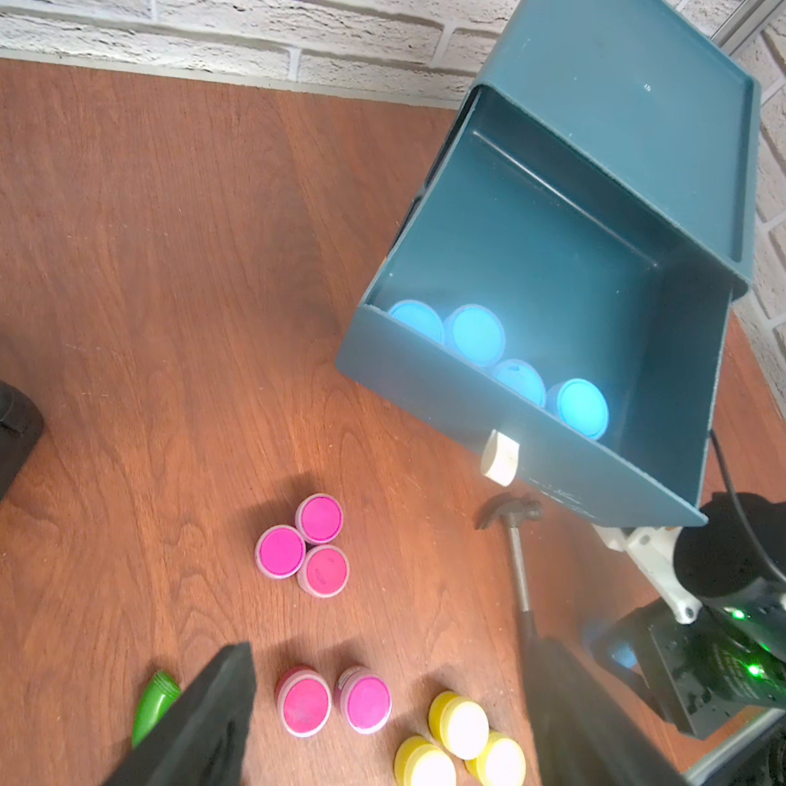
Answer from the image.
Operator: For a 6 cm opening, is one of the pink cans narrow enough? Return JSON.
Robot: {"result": true}
